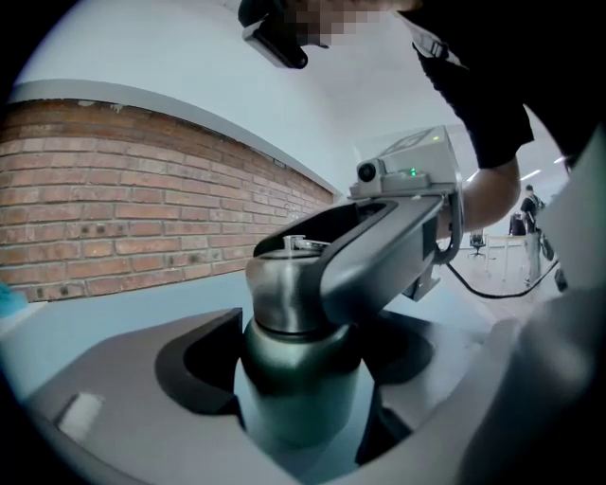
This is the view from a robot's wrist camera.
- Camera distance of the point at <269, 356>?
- The point at <269, 356> sits about 62 mm away.
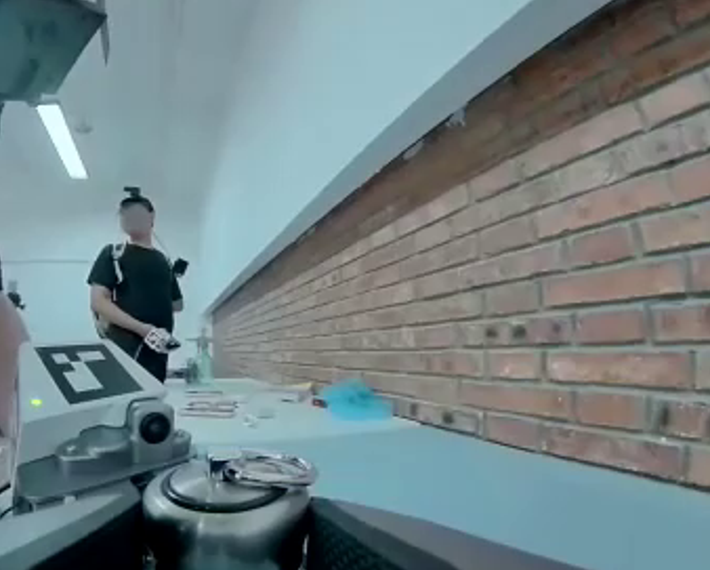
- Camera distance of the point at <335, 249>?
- The point at <335, 249> sits about 1143 mm away.
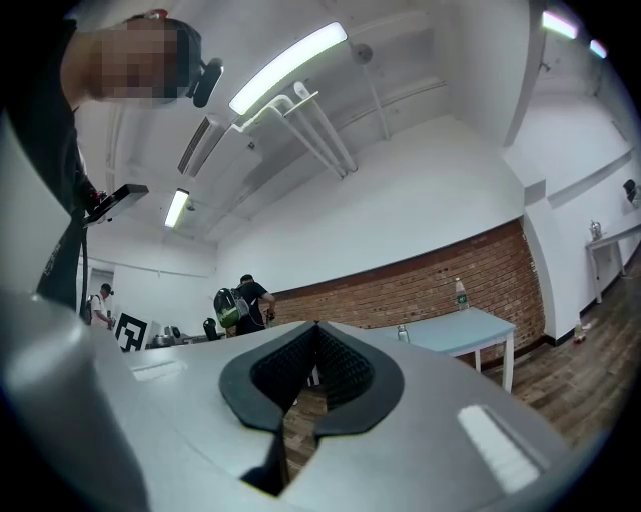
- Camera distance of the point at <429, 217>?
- The point at <429, 217> sits about 1297 mm away.
